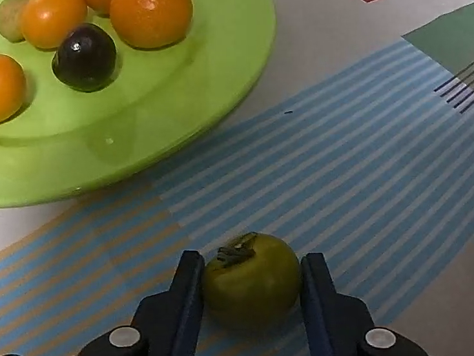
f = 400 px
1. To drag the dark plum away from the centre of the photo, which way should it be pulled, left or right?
Left.
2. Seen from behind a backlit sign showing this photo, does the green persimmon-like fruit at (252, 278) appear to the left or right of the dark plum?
Left.
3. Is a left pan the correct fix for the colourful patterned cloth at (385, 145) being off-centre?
No.
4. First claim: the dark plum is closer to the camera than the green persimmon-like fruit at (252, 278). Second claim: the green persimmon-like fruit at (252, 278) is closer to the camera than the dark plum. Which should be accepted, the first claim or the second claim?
The second claim.
